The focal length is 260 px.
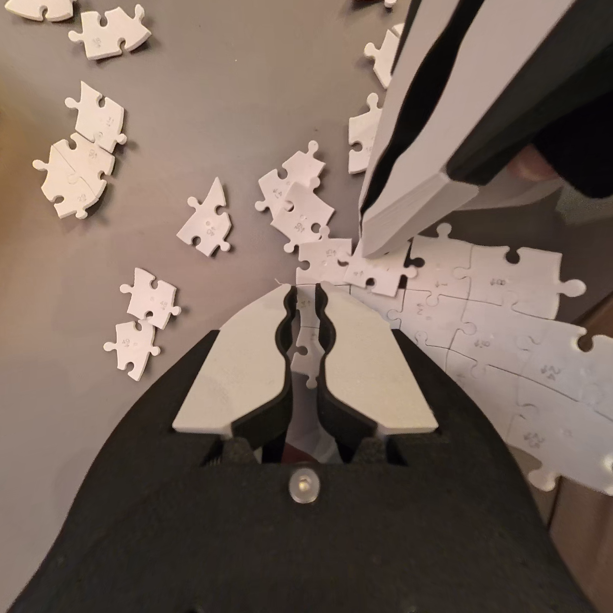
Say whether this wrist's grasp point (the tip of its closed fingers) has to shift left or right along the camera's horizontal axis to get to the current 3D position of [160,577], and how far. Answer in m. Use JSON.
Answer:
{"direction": "left", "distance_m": 0.022}

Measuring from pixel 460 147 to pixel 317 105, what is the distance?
0.106 meters

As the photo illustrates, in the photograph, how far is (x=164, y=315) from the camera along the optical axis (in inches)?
6.08

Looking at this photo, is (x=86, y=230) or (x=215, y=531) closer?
(x=215, y=531)

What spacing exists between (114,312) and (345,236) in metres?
0.150

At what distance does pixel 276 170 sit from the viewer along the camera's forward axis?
0.144 metres

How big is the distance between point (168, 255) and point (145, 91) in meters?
0.094

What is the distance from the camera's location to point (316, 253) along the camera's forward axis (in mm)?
144

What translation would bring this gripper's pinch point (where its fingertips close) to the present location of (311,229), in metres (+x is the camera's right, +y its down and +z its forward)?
(0.003, -0.033, 0.002)

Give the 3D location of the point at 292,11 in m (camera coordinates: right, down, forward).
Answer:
(-0.007, -0.155, 0.135)

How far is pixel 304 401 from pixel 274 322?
77 mm

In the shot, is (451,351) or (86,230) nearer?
(451,351)

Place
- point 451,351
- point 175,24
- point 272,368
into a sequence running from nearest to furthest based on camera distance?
point 272,368
point 451,351
point 175,24

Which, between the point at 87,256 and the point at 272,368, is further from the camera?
the point at 87,256

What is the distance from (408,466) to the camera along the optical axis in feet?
0.180

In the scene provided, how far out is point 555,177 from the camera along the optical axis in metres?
0.080

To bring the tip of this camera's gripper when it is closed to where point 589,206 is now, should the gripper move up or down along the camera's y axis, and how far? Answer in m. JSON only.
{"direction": "up", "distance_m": 0.040}

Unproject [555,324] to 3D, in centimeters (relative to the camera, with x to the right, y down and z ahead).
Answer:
(9.3, 0.7, 9.5)

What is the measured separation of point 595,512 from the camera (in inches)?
6.16

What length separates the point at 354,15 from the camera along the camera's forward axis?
0.434ft

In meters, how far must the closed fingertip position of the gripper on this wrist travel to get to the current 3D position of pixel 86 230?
0.142

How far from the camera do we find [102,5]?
0.476ft

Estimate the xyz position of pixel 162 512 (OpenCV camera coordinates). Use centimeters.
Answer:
(-2.5, 3.6, 4.5)

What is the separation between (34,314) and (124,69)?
0.161 metres

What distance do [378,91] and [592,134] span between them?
0.110 m

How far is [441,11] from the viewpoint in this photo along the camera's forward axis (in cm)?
7.3

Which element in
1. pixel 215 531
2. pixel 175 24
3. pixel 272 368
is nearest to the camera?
pixel 215 531
